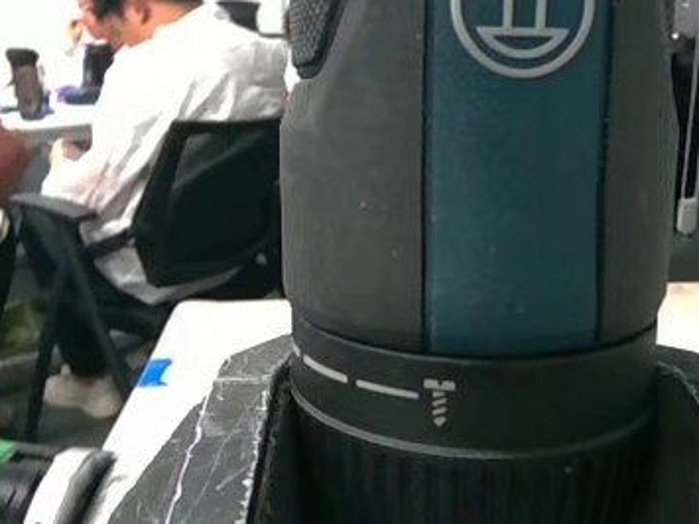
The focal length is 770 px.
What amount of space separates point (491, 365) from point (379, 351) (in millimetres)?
10

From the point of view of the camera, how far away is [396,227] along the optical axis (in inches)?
2.63

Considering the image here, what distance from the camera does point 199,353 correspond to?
0.563 metres

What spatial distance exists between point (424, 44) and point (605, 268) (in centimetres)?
2.5

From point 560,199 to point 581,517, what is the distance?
32 mm

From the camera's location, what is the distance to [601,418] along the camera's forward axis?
0.071m

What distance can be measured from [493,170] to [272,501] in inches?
1.34

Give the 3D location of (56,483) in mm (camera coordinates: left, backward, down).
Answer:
(84, -230, 64)

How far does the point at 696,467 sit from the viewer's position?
6.9cm

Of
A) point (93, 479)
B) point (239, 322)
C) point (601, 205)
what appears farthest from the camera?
point (239, 322)

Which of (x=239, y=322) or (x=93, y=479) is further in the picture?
(x=239, y=322)

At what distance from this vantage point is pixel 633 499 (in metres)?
0.081

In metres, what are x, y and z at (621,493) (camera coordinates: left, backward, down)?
(-0.028, -0.077, 0.024)

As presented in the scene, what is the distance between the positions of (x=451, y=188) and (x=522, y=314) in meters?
0.012

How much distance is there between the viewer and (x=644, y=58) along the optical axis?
6.5 cm

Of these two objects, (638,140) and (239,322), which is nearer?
(638,140)

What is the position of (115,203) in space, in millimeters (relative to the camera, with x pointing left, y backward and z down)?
(446, -1528, -112)

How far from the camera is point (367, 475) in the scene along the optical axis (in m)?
0.073

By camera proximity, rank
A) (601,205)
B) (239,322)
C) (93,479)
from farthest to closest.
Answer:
(239,322) > (93,479) > (601,205)

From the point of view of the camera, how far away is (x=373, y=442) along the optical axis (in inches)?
2.81

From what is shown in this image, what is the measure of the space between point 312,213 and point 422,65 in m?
0.017

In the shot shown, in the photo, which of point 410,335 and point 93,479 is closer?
point 410,335

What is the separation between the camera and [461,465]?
0.226 ft
